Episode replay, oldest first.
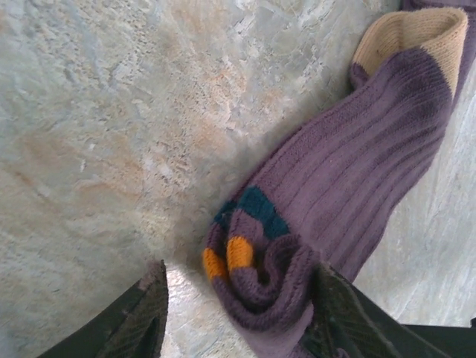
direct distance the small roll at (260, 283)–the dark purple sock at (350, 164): 69 millimeters
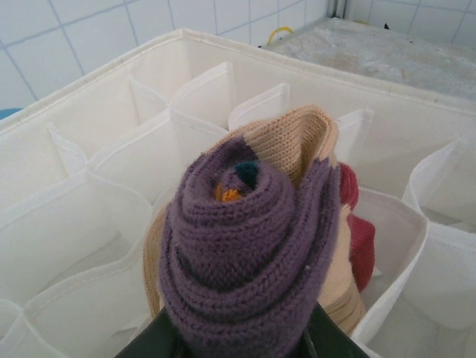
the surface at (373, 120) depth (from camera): 203 millimeters
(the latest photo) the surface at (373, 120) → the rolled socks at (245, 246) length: 179 millimeters
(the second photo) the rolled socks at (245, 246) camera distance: 62 millimeters
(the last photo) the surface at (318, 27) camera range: 538 millimeters
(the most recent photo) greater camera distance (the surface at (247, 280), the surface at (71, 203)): The surface at (71, 203)
